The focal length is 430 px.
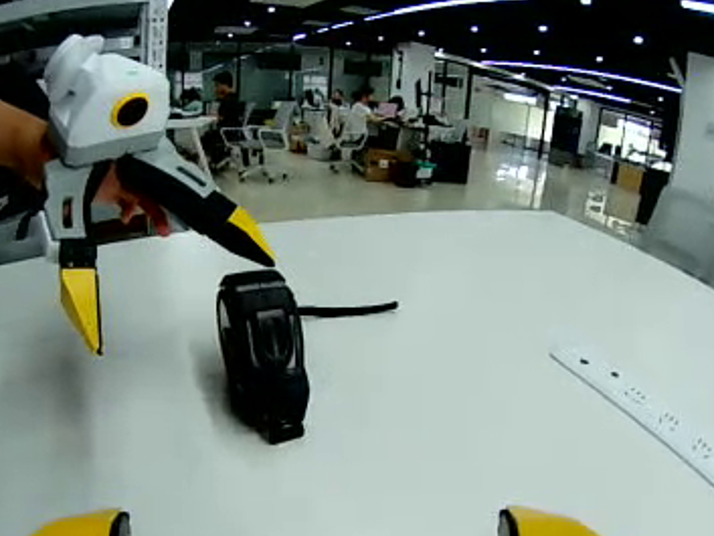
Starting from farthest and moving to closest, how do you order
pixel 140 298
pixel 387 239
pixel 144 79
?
pixel 387 239 → pixel 140 298 → pixel 144 79

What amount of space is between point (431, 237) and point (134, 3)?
87.8 cm

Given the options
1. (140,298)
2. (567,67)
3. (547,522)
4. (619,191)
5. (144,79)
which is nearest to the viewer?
(547,522)

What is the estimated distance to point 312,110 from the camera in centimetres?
542.9

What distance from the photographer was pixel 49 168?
222 millimetres

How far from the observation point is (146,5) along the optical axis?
2.620ft

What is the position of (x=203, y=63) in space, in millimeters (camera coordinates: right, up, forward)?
(-2098, 2972, 5340)

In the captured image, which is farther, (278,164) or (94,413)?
(278,164)

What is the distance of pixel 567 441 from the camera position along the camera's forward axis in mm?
262

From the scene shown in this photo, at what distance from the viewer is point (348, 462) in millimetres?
237

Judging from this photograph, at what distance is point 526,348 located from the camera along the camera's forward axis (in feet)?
1.241

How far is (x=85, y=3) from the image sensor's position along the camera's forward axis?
2.318 feet

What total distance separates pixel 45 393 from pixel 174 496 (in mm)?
149

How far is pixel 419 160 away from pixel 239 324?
4.790 m

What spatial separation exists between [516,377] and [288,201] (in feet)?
11.826

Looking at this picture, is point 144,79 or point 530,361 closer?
point 144,79

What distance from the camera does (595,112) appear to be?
16.556 feet

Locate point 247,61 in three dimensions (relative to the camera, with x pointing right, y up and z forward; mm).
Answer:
(-1447, 2918, 5360)

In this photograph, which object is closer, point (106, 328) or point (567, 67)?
point (106, 328)

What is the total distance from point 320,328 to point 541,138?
5745mm

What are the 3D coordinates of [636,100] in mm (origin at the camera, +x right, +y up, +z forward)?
(4092, 2553, 4958)

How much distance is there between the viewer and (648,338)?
42.0cm

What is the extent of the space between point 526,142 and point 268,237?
5.779m
